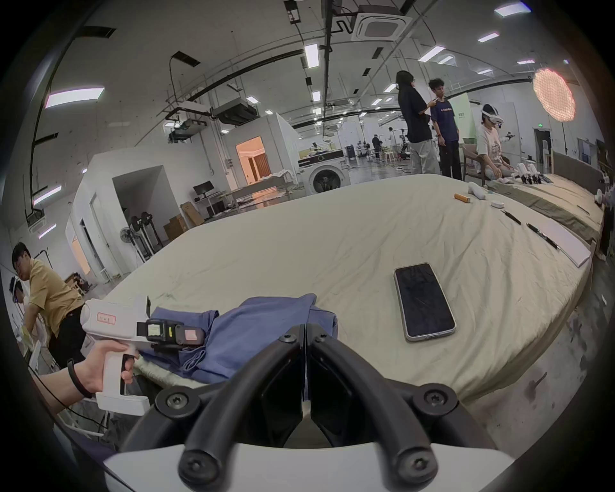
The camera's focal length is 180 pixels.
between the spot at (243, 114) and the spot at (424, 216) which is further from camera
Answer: The spot at (243, 114).
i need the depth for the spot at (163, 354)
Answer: 204 mm.
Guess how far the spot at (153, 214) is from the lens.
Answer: 4735 mm.
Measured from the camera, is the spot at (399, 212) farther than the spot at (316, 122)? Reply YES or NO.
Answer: NO.
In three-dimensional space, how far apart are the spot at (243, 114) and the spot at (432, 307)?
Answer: 7069 mm.
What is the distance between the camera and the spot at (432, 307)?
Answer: 212 mm.
